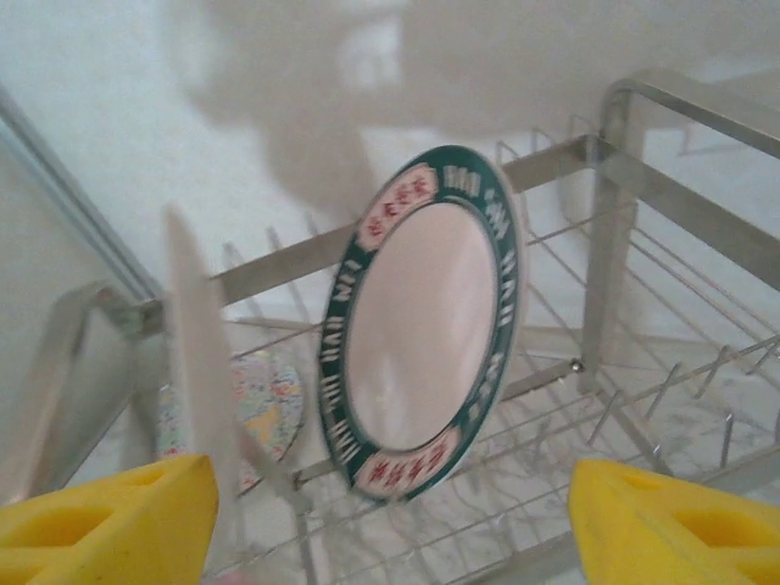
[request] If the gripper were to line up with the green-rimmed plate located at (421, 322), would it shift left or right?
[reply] right
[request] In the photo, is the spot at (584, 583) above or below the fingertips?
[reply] Below.
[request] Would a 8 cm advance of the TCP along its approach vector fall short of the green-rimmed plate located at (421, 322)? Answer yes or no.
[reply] Yes.
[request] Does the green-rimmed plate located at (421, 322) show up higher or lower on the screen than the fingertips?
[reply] Higher.
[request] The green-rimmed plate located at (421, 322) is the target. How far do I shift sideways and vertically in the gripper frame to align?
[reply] 1.4 cm right / 4.4 cm down.
